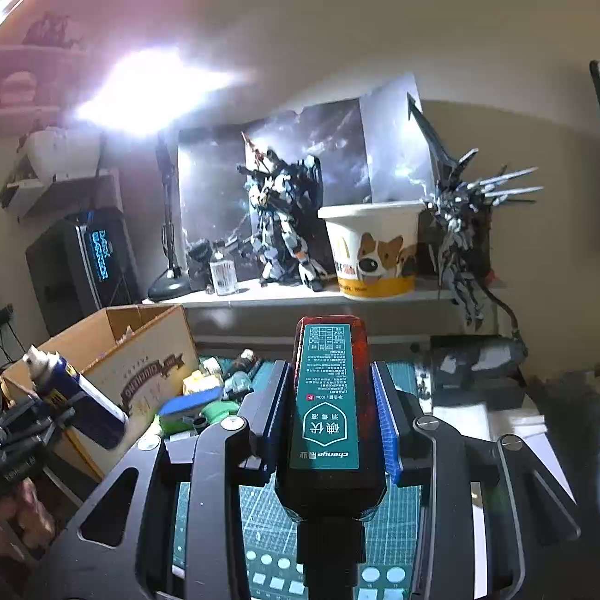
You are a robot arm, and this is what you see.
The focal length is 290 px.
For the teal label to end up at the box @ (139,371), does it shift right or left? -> left
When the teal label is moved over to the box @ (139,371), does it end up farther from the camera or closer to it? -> farther
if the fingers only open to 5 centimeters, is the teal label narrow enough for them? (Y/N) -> Y
